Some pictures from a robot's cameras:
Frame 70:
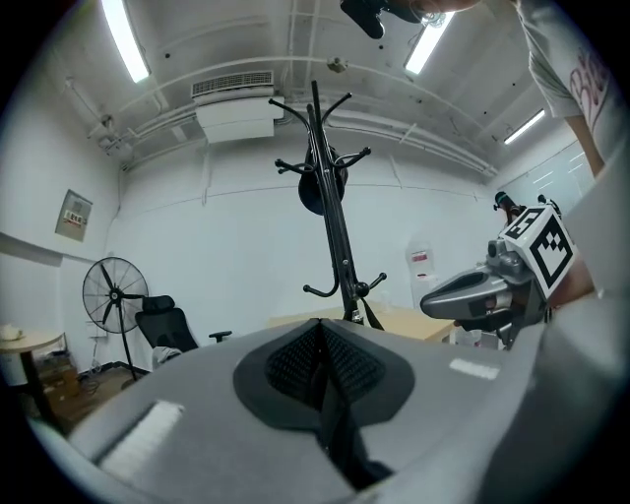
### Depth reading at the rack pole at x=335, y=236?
Approximately 0.34 m

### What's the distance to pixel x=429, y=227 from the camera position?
Approximately 1.79 m

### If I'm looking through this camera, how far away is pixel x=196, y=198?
Approximately 1.38 m

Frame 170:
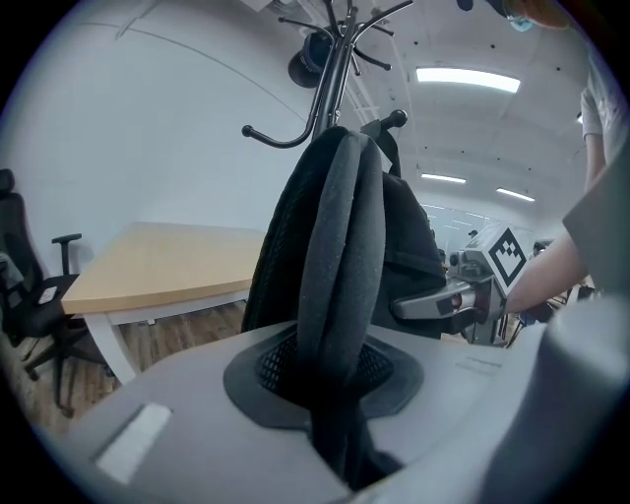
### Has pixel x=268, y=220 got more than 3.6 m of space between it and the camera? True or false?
False

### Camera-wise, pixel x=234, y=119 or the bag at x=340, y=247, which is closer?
The bag at x=340, y=247

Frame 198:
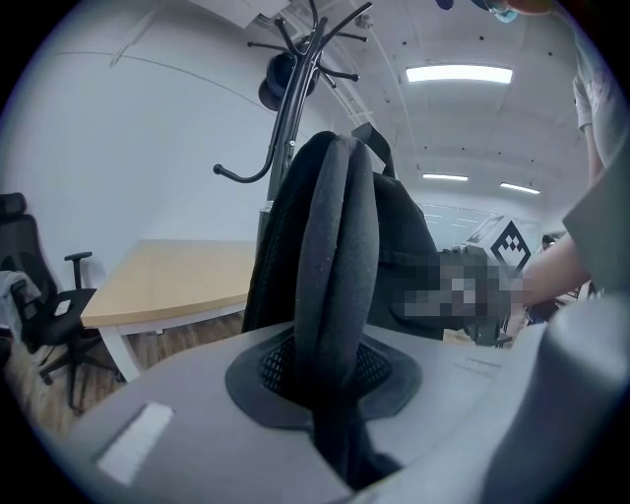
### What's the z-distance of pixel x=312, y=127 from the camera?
Approximately 1.64 m

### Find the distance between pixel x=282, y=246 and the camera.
Approximately 0.11 m

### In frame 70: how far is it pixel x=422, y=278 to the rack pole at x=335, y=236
Approximately 1.58 m

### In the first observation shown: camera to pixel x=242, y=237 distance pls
Approximately 1.39 m

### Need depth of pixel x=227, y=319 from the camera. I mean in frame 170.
Approximately 1.09 m

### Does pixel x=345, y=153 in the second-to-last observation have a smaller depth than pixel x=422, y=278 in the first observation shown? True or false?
True

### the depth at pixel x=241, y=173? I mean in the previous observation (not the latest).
Approximately 1.12 m

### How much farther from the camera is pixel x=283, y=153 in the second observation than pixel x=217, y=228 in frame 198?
0.26 m

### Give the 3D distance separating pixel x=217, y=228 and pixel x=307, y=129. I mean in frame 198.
Approximately 1.61 m

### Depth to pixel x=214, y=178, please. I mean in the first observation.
Approximately 1.46 m

